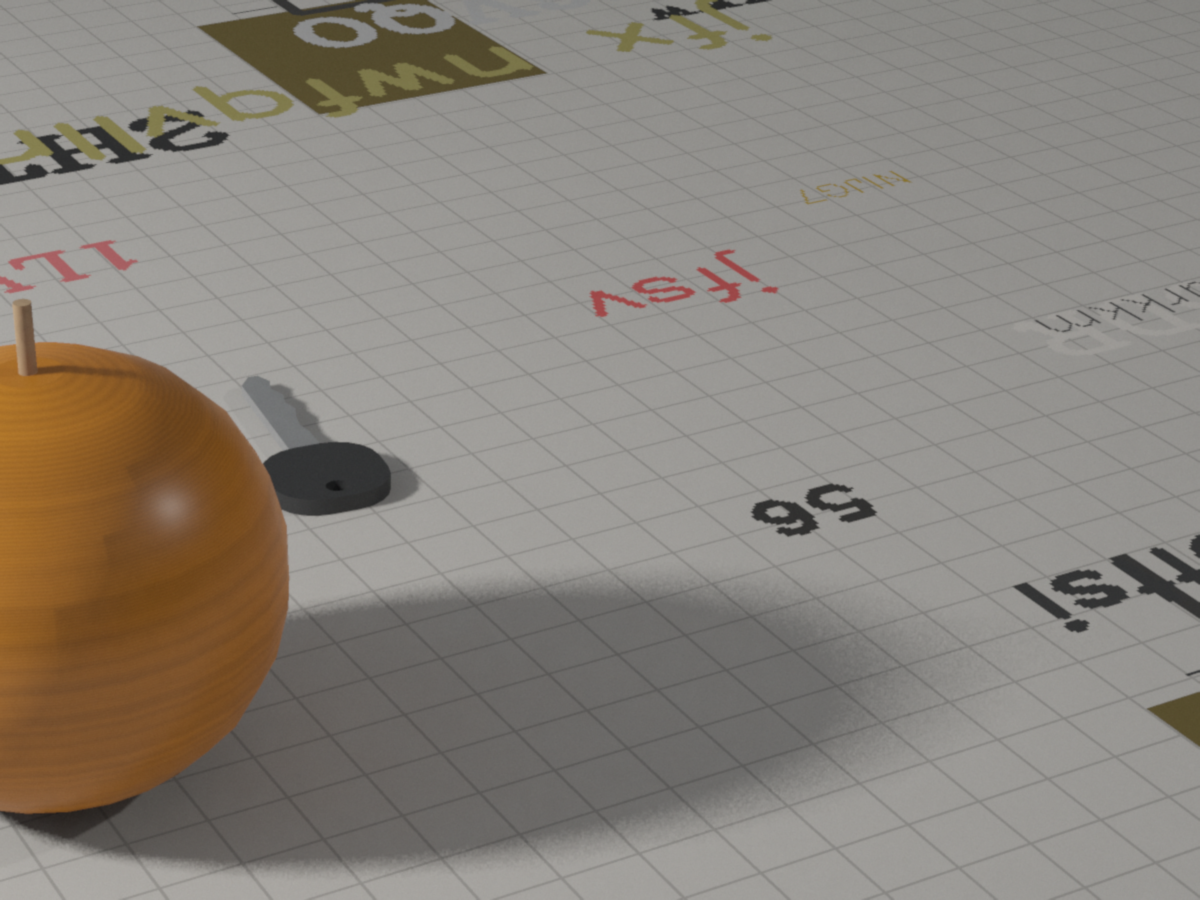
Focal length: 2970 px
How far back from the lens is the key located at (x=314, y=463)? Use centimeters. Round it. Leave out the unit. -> 51
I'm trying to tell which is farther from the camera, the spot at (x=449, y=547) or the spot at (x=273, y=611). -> spot at (x=449, y=547)
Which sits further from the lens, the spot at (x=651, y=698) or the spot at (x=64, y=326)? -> spot at (x=64, y=326)
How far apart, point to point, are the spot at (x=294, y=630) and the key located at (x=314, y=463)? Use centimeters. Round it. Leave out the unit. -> 5
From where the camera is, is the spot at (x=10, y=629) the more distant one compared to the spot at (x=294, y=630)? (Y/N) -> N
